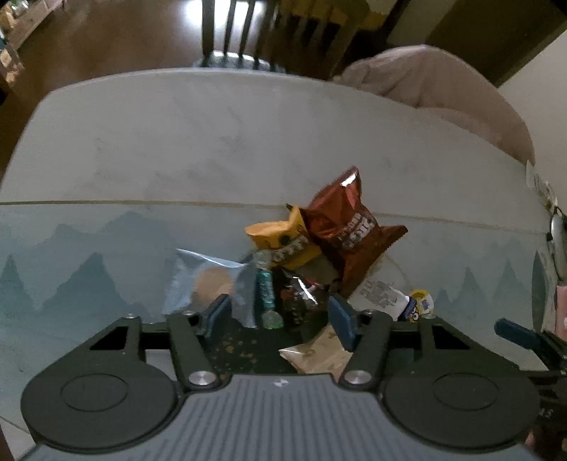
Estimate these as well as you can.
Camera distance of the spot at pixel 407,265 in centimeters? Use a full sentence. Answer: The range from the camera to the spot at pixel 407,265 is 27.8cm.
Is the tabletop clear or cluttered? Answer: Cluttered in the middle
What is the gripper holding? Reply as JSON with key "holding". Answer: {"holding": null}
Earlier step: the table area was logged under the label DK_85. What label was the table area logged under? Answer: The table area was logged under the label DK_85.
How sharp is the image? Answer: Somewhat soft and grainy
